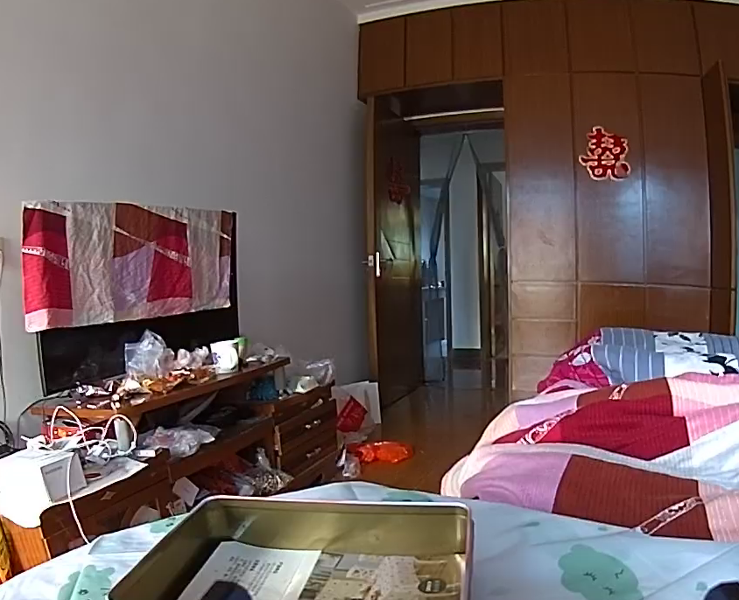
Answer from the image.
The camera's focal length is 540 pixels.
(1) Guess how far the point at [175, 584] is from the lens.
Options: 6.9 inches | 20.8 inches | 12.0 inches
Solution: 12.0 inches
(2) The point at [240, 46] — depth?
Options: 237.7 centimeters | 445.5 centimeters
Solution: 237.7 centimeters
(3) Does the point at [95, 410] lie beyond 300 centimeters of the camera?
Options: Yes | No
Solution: No
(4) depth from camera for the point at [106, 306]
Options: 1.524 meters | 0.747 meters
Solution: 1.524 meters
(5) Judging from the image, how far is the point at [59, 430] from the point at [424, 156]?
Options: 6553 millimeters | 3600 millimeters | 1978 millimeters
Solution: 3600 millimeters
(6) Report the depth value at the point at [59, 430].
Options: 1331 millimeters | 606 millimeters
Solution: 1331 millimeters
